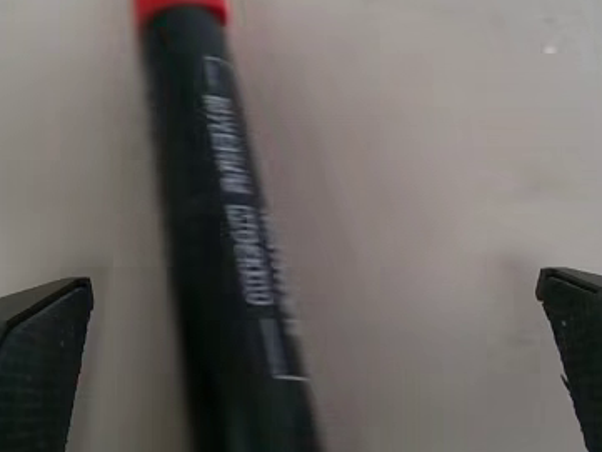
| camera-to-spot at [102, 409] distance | 100 mm |
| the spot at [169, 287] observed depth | 113 mm |
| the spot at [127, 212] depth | 119 mm |
